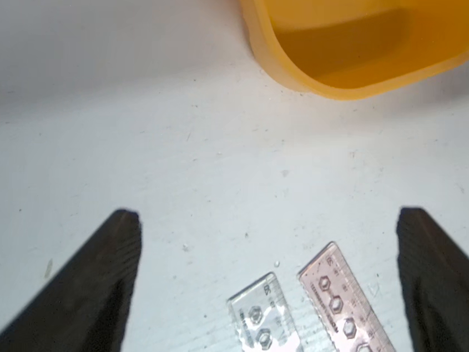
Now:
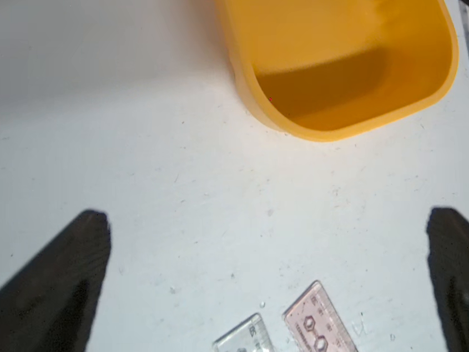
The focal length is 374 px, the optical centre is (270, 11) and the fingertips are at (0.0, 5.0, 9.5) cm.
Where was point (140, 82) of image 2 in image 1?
[149, 39]
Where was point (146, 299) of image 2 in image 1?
[159, 256]
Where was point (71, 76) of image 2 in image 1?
[78, 32]
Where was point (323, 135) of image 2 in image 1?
[344, 93]
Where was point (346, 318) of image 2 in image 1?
[362, 279]
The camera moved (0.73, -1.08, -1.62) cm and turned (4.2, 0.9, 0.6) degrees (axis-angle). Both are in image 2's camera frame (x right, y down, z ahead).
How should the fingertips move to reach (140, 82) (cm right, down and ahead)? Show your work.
Same point in image 1: (149, 39)
Lens distortion: small, but non-square pixels can throw off triangulation
Depth by eye ≈ 25.6 cm
Right of the camera ≈ -8.9 cm
Down from the camera ≈ 4.6 cm
Offset = (right, down, depth) - fingertips = (-8.9, 4.6, 25.6) - (0.0, 5.0, 9.5) = (-8.9, -0.4, 16.1) cm
Between the fingers? no
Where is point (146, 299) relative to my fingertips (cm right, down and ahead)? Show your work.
Same point in image 1: (159, 256)
Lens distortion: small
Without the rotation = (159, 256) rotated by (-4.2, -0.9, -0.6) degrees = (149, 300)
Disparity in x = 149 - 146 = 3 px, too small to triangulate
Depth by eye ≈ 21.6 cm
Right of the camera ≈ -7.1 cm
Down from the camera ≈ 15.6 cm
Offset = (right, down, depth) - fingertips = (-7.1, 15.6, 21.6) - (0.0, 5.0, 9.5) = (-7.1, 10.6, 12.1) cm
Between the fingers? no
